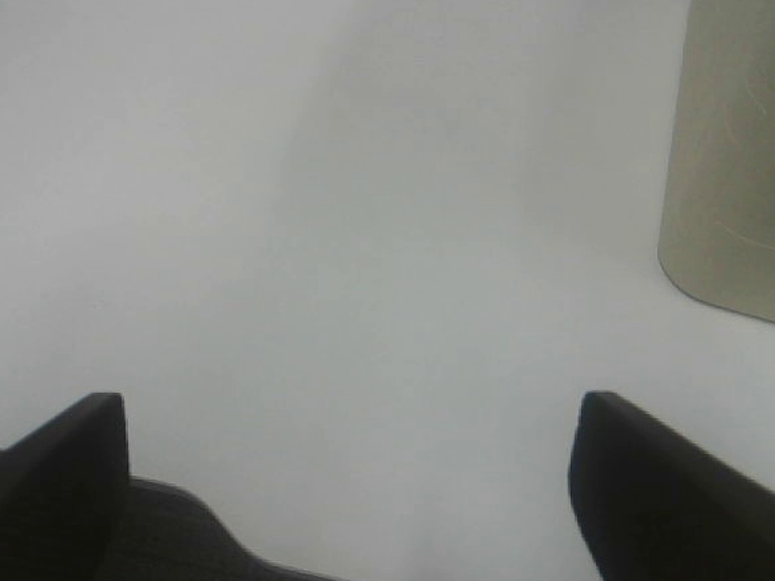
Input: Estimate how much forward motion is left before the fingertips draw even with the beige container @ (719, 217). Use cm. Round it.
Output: Roughly 23cm ahead of the tips.
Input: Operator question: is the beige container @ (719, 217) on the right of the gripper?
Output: Yes
